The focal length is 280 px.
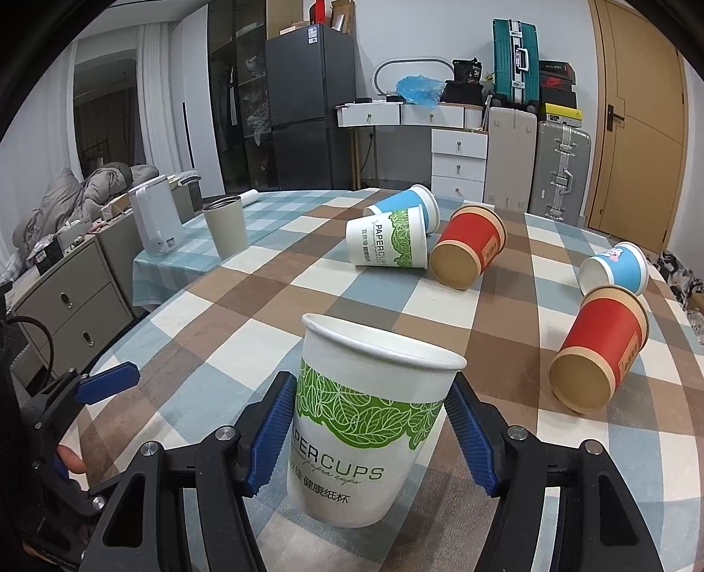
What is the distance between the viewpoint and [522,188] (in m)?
1.533

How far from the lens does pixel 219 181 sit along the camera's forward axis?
326.3cm

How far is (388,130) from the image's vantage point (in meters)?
2.289

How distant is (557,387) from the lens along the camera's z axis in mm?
164

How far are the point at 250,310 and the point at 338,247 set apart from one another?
17.2 centimetres

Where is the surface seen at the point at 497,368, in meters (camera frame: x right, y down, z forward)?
(0.122, 0.068, 0.204)

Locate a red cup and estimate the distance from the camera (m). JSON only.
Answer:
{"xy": [599, 350], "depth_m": 0.133}

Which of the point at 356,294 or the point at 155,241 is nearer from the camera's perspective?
the point at 356,294

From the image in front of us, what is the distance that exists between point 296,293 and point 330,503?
0.254 m

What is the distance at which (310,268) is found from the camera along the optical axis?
1.203 ft

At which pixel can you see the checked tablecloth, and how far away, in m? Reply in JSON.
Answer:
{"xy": [275, 304], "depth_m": 0.304}

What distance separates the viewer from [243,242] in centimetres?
56.4

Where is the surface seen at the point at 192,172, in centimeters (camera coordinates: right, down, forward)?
(-104.9, -76.0, 151.8)

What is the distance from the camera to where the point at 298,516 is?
4.80 inches

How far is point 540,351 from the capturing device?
0.694ft

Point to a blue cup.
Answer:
[615,269]

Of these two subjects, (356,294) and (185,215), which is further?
(185,215)

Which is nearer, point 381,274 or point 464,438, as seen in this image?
point 464,438

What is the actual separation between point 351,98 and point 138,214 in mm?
2189

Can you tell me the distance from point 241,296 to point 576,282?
44.9 centimetres
